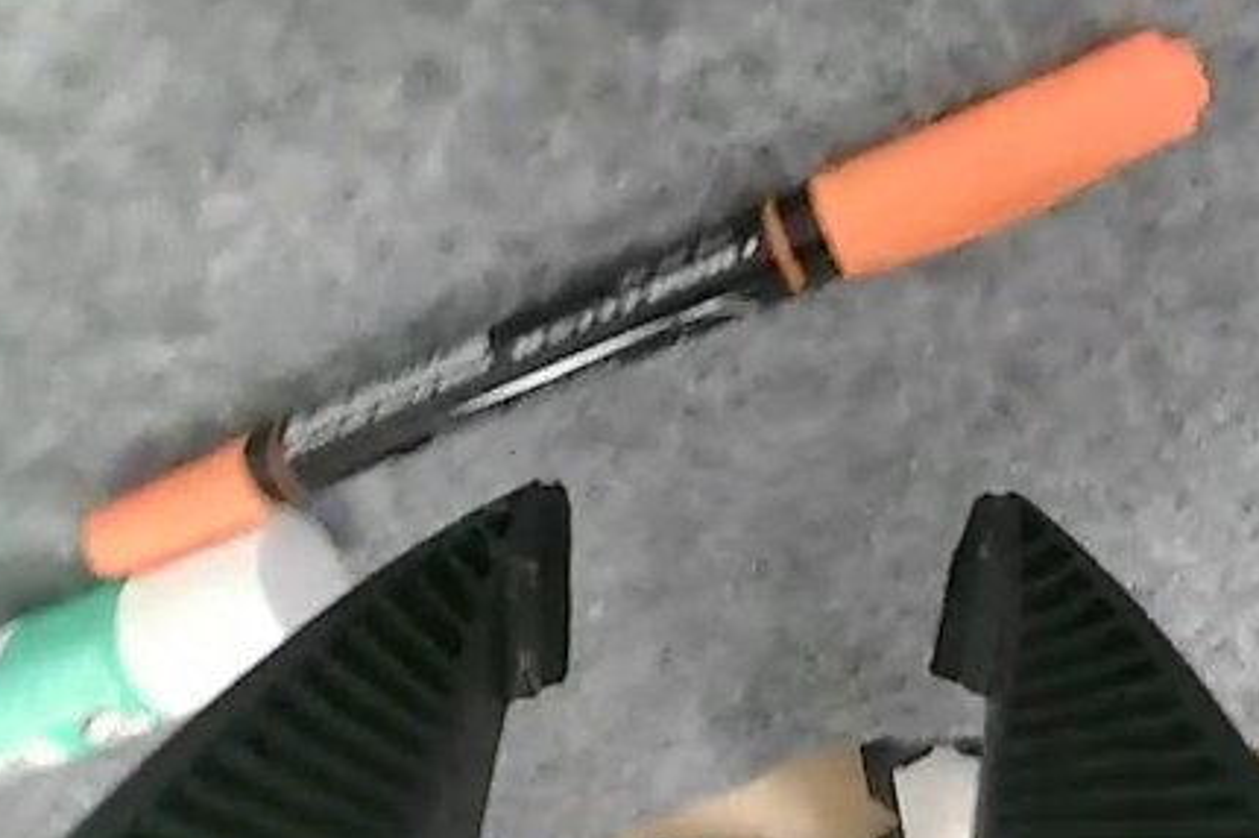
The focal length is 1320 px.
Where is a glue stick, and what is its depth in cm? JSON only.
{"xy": [42, 698], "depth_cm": 16.4}
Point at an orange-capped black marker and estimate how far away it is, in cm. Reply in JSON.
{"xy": [657, 297], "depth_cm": 14.8}
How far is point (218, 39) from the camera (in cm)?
13.8
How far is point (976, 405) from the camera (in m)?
0.164
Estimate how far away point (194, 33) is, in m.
0.137
